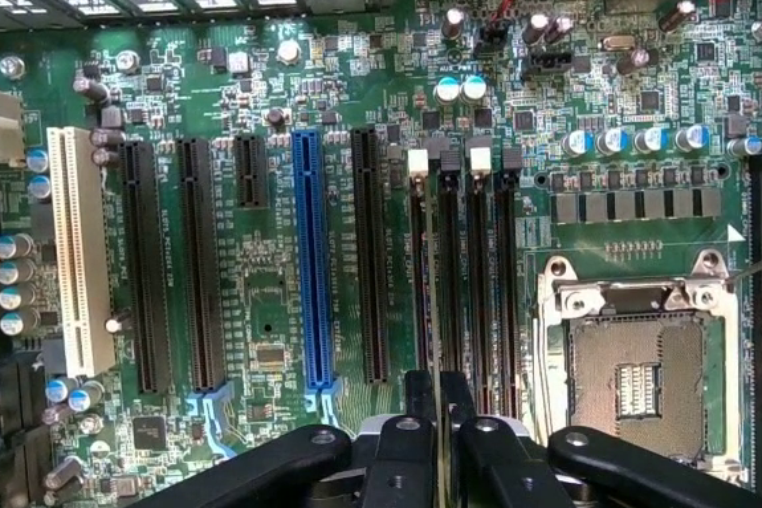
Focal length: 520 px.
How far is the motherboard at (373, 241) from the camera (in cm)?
18.9
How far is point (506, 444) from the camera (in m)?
0.102
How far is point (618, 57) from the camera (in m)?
0.188
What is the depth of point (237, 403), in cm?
19.5
